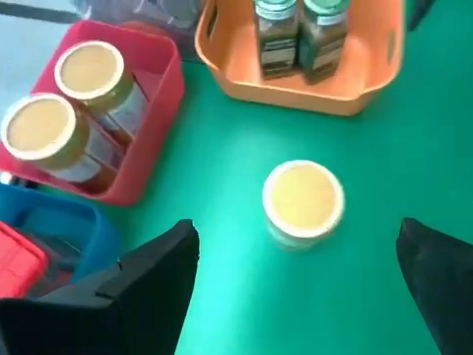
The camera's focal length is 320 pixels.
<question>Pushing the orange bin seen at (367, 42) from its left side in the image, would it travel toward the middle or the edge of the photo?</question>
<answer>the edge</answer>
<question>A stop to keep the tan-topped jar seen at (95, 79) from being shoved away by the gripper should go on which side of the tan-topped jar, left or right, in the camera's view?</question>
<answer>left</answer>
